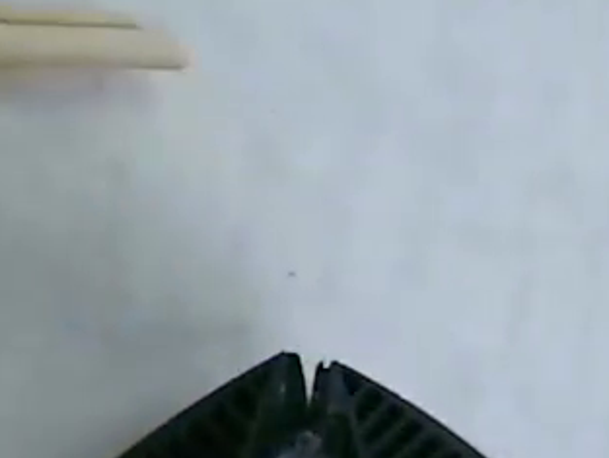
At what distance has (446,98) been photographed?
0.178 metres

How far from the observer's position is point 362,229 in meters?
0.173

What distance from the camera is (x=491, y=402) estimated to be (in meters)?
0.173

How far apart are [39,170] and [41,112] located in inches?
0.43

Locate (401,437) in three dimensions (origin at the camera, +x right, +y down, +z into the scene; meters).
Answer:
(0.013, 0.028, 0.117)

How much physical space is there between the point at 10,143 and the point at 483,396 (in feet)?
0.335

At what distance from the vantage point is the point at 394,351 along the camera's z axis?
17.2 cm

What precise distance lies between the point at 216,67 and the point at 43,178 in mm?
38

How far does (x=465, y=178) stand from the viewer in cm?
17.7

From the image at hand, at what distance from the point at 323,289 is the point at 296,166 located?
0.024 meters

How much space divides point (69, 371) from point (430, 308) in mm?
70

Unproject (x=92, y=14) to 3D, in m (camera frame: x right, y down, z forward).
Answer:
(-0.040, -0.040, 0.170)

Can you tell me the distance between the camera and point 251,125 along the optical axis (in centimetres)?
17.2

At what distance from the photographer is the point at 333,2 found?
0.577ft

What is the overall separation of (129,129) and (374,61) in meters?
0.049

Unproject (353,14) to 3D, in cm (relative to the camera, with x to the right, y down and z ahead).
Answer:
(1.0, -4.2, 17.6)

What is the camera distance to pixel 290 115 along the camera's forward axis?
173mm

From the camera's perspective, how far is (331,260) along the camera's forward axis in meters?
0.171
